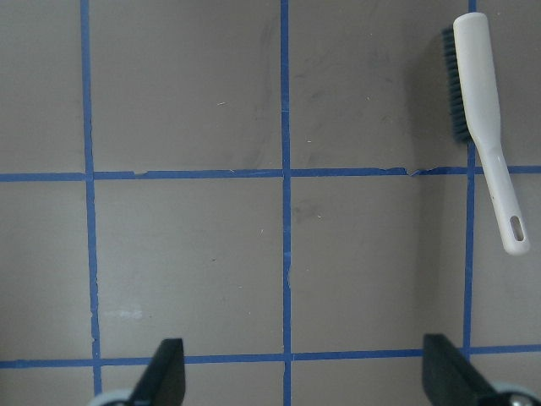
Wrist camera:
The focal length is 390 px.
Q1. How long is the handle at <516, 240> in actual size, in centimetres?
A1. 12.0

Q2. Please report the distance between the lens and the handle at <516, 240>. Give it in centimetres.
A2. 42.1

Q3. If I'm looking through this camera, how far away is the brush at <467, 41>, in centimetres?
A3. 43.5

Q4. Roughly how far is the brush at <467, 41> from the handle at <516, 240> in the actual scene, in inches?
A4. 8.9

